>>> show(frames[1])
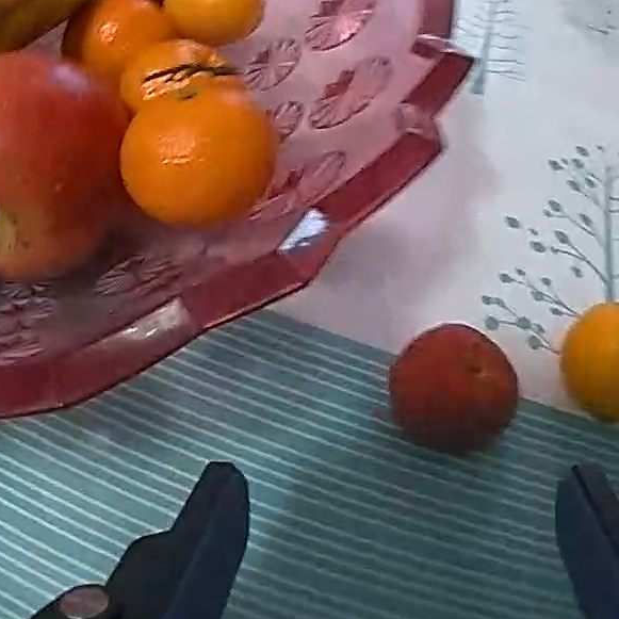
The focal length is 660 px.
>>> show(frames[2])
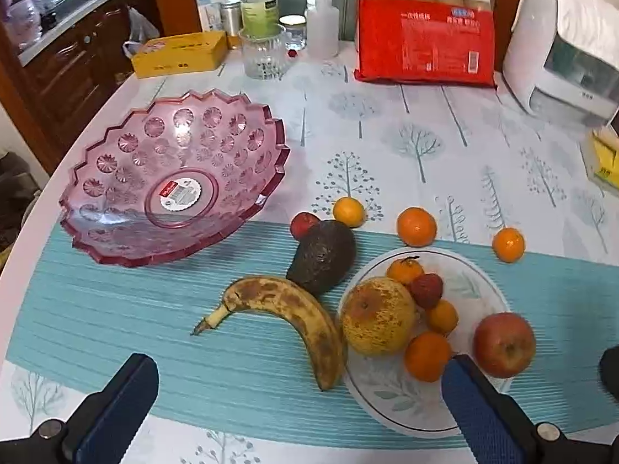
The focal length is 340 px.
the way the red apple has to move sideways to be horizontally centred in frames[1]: right.
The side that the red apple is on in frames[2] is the right.
